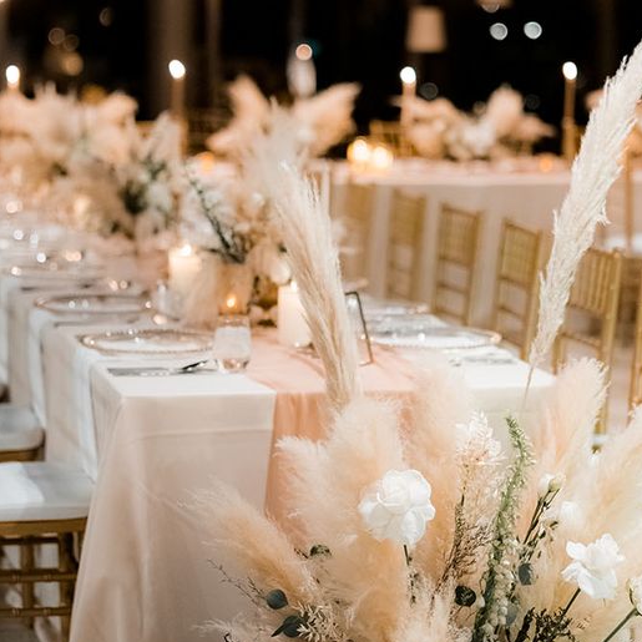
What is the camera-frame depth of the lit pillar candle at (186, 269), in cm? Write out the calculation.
Edge pixels: (184, 243), (184, 295)
Real span parallel to the image plane: about 12.8 cm
Apparent span = 295 - 243 = 52 px
Focal length: about 1720 px
Distance from the camera = focal length * real span / apparent span = 1720 * 12.8 / 52 = 423.4 cm
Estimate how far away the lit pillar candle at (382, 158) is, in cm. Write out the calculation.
Edge pixels: (381, 143), (381, 171)
Real span parallel to the image plane: about 14.5 cm
Apparent span = 171 - 143 = 28 px
Distance from the camera = focal length * real span / apparent span = 1720 * 14.5 / 28 = 890.7 cm
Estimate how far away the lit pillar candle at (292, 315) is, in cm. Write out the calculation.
Edge pixels: (282, 285), (297, 348)
Real span parallel to the image plane: about 14.4 cm
Apparent span = sqrt((297 - 282)^2 + (348 - 285)^2) = 65 px
Distance from the camera = focal length * real span / apparent span = 1720 * 14.4 / 65 = 381.0 cm
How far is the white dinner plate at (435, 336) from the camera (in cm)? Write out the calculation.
Edge pixels: (371, 337), (500, 337)
Real span parallel to the image plane: about 29.1 cm
Apparent span = 500 - 371 = 129 px
Distance from the camera = focal length * real span / apparent span = 1720 * 29.1 / 129 = 388.0 cm
